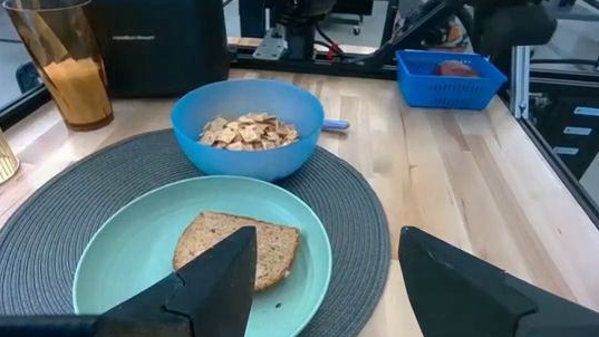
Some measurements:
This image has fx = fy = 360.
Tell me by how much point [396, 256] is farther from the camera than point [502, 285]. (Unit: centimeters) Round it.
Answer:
27 centimetres more distance.
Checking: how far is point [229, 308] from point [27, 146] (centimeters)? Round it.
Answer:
Somewhere around 51 centimetres.
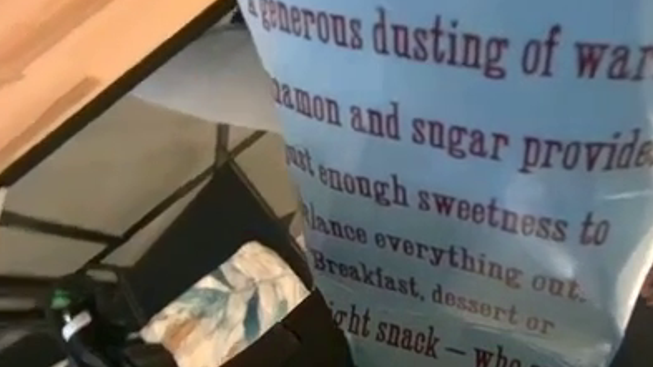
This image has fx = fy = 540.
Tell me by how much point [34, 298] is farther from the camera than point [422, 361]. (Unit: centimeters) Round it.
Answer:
55 centimetres more distance.
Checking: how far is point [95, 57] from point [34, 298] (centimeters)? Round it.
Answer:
Somewhere around 34 centimetres.
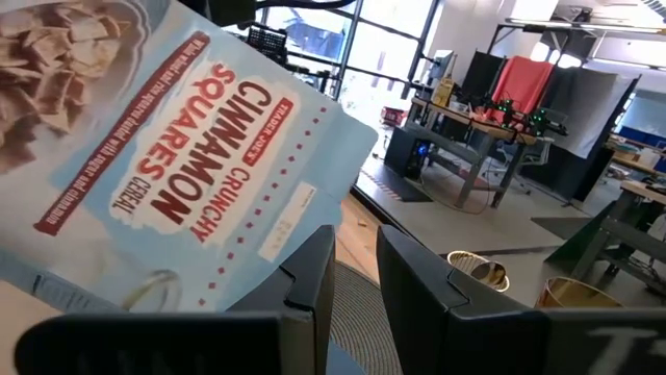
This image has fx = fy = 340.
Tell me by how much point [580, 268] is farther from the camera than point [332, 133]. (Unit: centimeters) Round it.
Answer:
239 centimetres more distance.
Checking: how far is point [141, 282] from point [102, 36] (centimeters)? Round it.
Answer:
Somewhere around 16 centimetres.
